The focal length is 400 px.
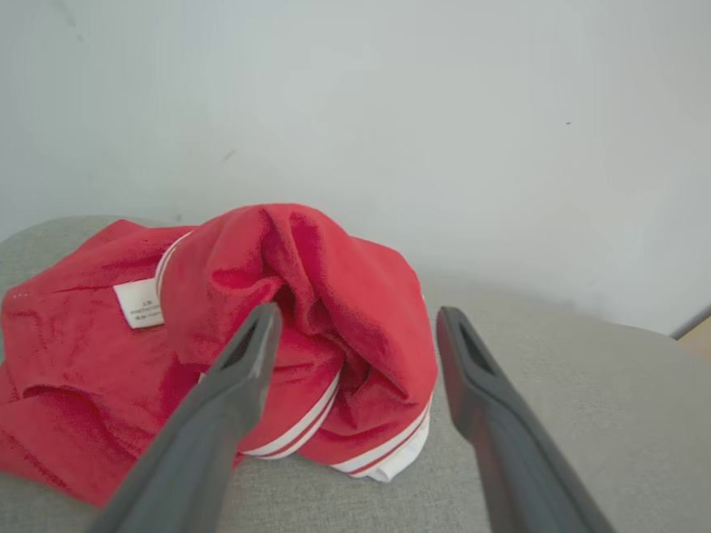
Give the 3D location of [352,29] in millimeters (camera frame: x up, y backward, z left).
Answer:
(214, -368, 3)

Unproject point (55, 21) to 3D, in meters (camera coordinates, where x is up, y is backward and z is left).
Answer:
(0.195, -0.317, 0.240)

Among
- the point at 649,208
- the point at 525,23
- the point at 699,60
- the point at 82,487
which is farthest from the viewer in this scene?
the point at 649,208

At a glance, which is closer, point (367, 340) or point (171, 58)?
point (367, 340)

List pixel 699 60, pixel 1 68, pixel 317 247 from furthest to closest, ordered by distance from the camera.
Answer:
pixel 699 60
pixel 1 68
pixel 317 247

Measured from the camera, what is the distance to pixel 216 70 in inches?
14.39

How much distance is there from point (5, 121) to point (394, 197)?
38.9cm

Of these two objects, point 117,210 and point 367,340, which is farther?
point 117,210

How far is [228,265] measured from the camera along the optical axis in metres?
0.12

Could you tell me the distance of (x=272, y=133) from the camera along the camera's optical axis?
1.353 feet

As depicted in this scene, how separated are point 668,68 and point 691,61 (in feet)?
0.10

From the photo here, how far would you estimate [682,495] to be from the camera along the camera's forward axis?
27.5cm

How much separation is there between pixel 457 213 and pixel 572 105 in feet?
0.59

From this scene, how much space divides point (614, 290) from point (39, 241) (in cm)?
83.9

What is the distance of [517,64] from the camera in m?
0.42

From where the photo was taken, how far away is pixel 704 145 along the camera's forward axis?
1.773 feet

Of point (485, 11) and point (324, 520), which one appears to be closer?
point (324, 520)

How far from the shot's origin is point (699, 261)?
0.72 metres

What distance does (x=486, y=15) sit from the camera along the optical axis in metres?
0.38

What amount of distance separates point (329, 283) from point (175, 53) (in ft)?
1.08

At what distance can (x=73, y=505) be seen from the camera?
0.15m

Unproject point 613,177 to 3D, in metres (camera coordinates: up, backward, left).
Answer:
(0.124, -0.545, -0.358)

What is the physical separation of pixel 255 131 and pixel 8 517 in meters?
0.35
